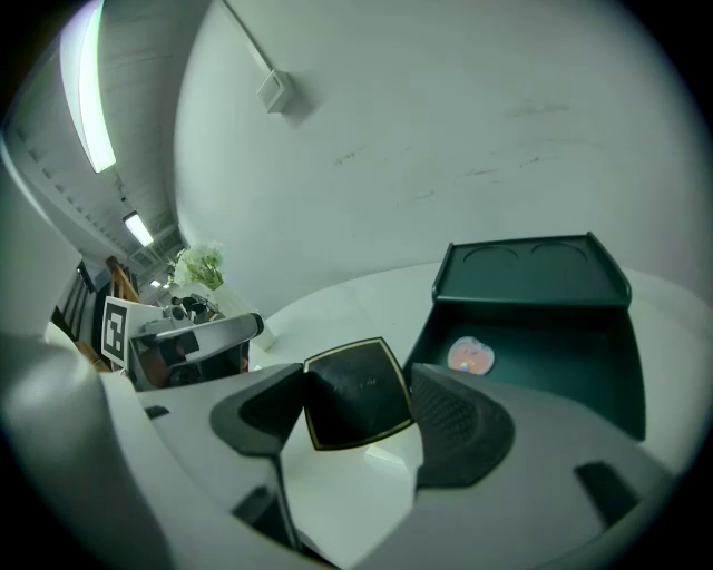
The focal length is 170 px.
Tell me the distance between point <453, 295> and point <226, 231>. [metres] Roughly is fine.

approx. 1.24 metres

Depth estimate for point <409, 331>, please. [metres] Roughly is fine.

approx. 0.27 metres

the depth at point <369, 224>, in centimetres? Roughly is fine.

approx. 43 centimetres

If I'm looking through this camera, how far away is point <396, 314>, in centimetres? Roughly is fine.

approx. 32 centimetres

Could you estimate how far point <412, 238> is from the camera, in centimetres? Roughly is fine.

approx. 39 centimetres

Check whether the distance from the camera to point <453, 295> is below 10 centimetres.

no

